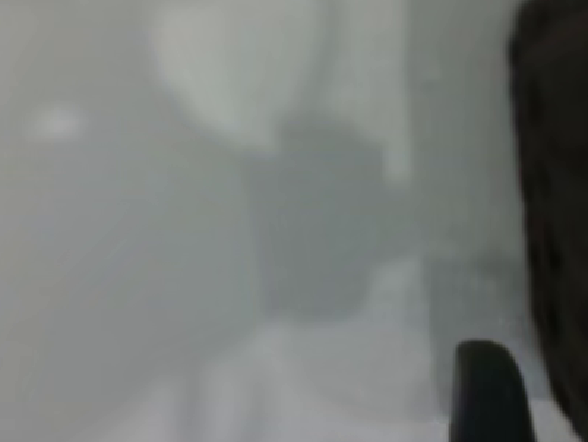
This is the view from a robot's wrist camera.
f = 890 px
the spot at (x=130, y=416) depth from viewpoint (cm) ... 25.0
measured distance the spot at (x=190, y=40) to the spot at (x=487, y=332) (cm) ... 12.8
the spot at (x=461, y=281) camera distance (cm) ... 27.5
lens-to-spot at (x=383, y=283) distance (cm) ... 26.7
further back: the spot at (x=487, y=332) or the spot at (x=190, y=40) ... spot at (x=487, y=332)
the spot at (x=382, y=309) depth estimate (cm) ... 26.8
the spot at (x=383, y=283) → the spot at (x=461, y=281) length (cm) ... 2.6
